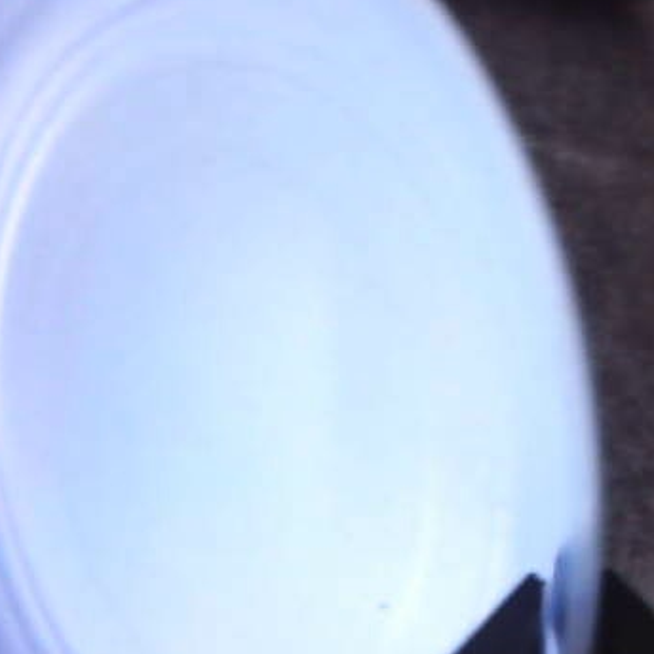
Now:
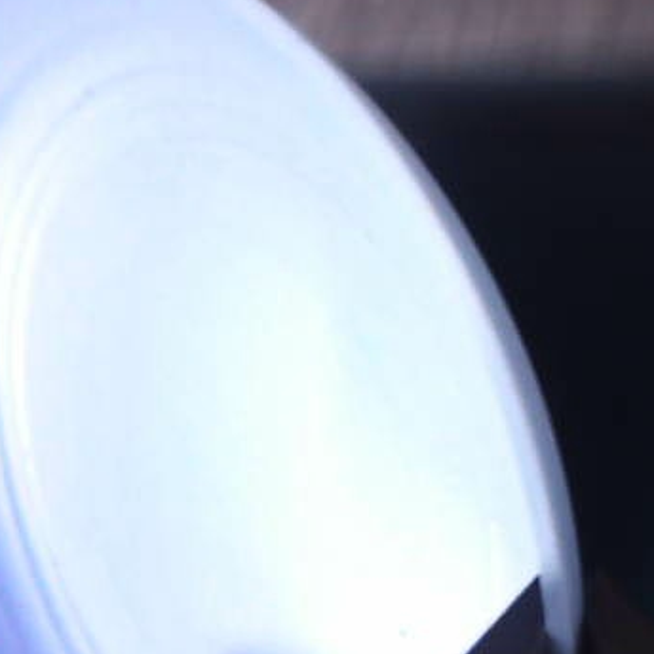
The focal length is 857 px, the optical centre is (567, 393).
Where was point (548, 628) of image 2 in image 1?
on the gripper
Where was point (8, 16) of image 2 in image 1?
out of view
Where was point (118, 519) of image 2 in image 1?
out of view
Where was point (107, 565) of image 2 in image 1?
out of view
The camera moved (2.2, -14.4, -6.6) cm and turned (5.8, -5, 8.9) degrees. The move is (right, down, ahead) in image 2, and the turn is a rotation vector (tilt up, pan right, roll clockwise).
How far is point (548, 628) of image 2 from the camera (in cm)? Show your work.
In image 1: it moves with the camera, so can't triangulate
Depth ≈ 10.5 cm
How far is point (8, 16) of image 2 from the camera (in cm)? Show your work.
In image 1: out of view, so can't triangulate
Depth ≈ 14.3 cm
